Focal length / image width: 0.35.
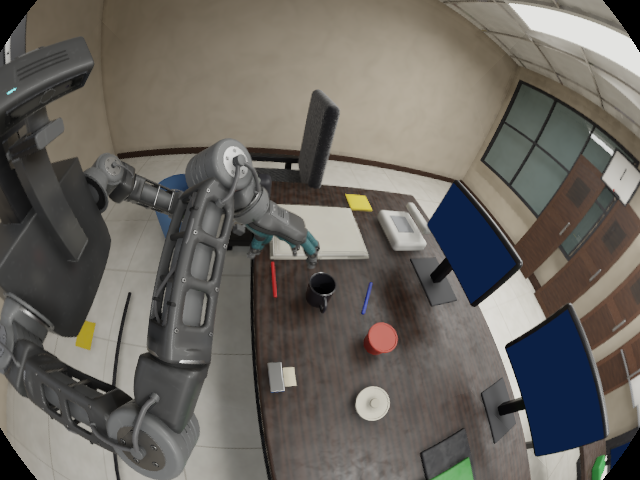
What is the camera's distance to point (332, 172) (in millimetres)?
2927

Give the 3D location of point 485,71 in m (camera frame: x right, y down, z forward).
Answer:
(2.688, -2.737, 2.168)

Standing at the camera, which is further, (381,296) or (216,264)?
(381,296)

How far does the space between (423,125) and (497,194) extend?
6.106 ft

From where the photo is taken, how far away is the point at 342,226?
101.8 cm

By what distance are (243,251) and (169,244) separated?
1.590 m

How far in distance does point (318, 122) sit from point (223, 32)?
7.084 ft

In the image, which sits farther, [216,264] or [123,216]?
[123,216]

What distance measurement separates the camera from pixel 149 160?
2.374 meters

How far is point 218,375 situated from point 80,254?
3.733 ft

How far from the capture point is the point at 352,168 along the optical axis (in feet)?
10.322

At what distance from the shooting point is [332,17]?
5.507 ft

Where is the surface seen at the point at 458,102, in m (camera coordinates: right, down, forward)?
(2.235, -2.219, 2.641)

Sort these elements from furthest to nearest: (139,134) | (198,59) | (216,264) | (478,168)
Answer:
(478,168) > (139,134) > (198,59) > (216,264)

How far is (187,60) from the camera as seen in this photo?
1728 millimetres

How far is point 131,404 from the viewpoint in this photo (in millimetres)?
129

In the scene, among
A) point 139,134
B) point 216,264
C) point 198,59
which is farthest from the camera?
point 139,134

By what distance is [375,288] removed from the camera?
2.812 ft

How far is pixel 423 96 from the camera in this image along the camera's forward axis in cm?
257.7

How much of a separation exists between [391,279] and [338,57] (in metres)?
2.689

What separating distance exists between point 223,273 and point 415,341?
4.521ft

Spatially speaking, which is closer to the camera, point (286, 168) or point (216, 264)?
point (216, 264)

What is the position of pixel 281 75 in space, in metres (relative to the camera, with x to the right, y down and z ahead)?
(-0.470, -2.006, 2.187)
